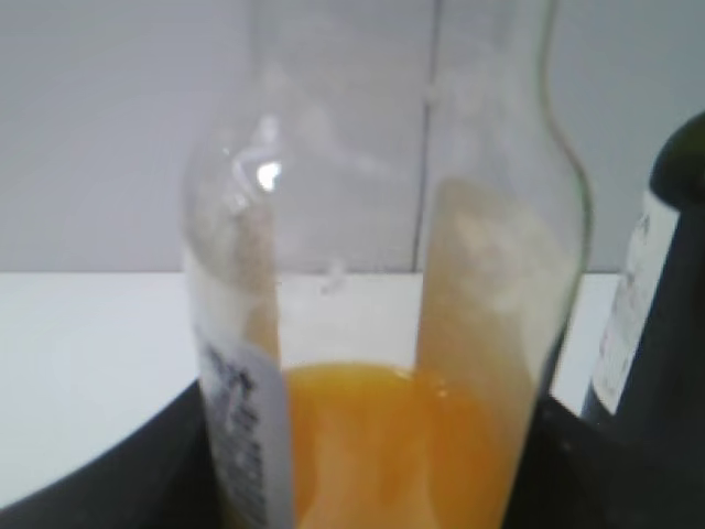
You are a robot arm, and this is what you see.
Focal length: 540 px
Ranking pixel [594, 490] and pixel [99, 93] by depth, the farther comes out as pixel [99, 93].
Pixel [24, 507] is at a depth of 6.5 cm.
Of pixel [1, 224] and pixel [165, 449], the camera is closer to pixel [165, 449].
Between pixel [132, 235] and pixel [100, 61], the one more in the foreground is pixel [100, 61].
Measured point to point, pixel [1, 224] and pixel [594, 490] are 39.9 cm apart.
